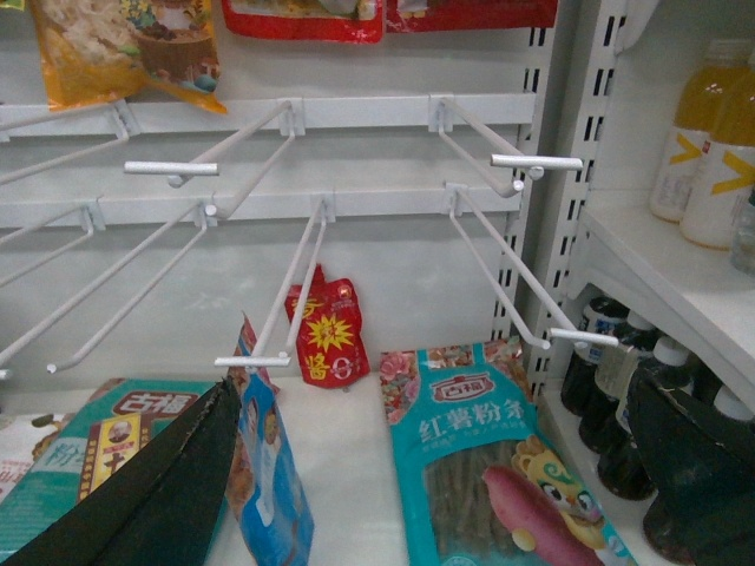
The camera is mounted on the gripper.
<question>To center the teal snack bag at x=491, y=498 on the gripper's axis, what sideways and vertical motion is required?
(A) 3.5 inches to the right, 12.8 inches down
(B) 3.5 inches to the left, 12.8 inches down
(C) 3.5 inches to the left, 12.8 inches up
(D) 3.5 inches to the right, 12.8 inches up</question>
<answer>(A)</answer>
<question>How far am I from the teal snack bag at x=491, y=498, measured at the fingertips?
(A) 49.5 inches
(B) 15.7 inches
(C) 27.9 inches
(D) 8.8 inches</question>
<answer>(B)</answer>
